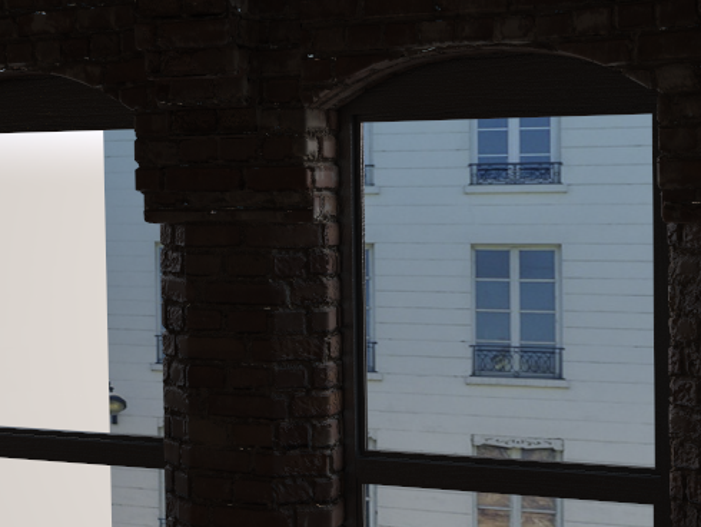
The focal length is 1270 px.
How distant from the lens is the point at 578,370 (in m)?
3.32

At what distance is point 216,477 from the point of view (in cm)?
358

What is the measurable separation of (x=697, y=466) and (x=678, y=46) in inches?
40.0

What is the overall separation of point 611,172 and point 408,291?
0.66 meters

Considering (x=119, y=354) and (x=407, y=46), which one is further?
(x=119, y=354)

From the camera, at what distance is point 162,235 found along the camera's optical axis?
12.1ft

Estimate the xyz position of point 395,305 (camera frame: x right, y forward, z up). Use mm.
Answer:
(126, 3533, -117)

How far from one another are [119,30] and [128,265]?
0.72 meters

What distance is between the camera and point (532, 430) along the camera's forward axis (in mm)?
3383

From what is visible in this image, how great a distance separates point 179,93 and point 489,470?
1298 millimetres

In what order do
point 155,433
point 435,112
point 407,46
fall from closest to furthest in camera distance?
point 407,46
point 435,112
point 155,433

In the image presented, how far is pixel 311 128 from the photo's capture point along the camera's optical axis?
133 inches

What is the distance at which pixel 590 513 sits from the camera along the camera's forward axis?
3.31m

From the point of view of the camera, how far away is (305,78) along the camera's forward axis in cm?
334

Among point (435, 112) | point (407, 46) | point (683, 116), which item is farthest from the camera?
point (435, 112)

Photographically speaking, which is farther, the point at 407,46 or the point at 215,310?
the point at 215,310

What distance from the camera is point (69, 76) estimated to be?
12.0ft

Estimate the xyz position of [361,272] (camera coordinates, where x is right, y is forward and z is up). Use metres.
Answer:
(0.03, 3.56, -0.03)

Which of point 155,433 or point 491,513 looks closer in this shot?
point 491,513

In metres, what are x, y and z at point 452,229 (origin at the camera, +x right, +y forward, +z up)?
(0.28, 3.45, 0.09)

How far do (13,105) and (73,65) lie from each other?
17.0 inches

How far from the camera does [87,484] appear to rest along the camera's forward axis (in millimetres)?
3977

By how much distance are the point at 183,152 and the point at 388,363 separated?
81cm
